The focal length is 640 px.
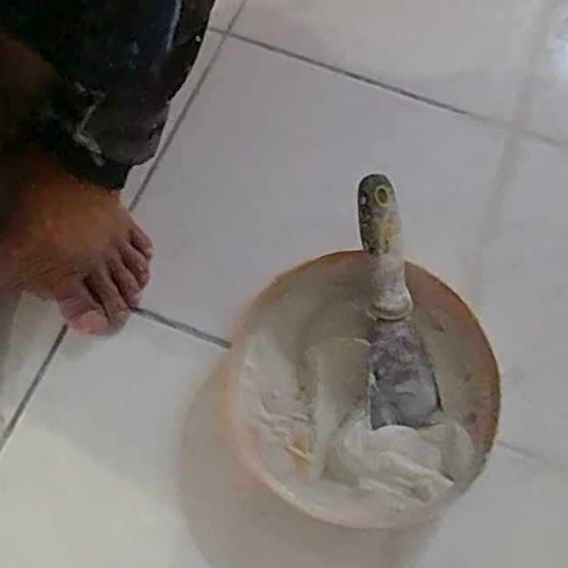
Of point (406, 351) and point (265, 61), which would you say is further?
point (265, 61)

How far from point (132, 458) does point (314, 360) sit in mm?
156

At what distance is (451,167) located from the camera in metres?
0.603

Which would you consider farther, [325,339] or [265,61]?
[265,61]

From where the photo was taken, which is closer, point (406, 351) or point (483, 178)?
point (406, 351)

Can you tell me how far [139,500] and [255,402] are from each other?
110mm

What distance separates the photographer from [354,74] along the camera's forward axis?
641 mm

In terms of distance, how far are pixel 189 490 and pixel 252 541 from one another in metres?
0.059

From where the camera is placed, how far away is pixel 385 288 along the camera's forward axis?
0.483 m

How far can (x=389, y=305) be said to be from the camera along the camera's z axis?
1.589 feet

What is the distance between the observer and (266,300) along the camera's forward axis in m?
0.517

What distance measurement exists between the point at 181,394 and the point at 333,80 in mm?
337

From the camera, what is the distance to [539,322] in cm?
55.2

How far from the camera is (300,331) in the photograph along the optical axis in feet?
1.662

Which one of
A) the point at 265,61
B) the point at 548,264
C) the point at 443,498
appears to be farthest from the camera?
the point at 265,61

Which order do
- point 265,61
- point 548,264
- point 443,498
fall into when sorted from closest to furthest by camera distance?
point 443,498 < point 548,264 < point 265,61

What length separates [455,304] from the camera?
49.6 cm

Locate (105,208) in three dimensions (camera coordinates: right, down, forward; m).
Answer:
(-0.135, -0.057, 0.489)

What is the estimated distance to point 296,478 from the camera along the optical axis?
0.479 meters

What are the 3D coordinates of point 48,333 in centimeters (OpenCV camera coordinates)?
(-18.7, 3.9, 51.2)

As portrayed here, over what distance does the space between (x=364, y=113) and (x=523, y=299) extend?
0.753 ft

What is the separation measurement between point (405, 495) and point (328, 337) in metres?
0.128

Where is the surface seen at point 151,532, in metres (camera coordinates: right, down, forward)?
(-0.095, 0.179, 0.463)
